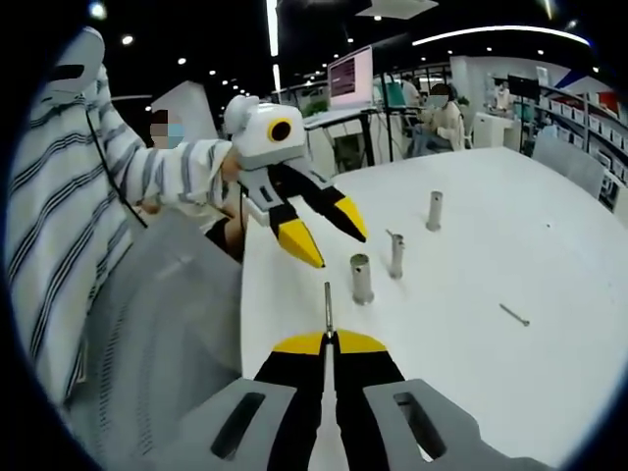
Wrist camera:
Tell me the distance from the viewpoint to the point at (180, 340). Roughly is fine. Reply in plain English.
About 18 cm.
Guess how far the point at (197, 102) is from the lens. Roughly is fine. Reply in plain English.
Maybe 336 cm.
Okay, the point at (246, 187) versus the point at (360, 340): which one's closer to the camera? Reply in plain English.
The nearer one is the point at (360, 340).
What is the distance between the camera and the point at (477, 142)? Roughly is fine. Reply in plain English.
The depth is 224 cm.
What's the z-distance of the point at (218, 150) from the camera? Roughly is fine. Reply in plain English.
I'd say 24 cm.
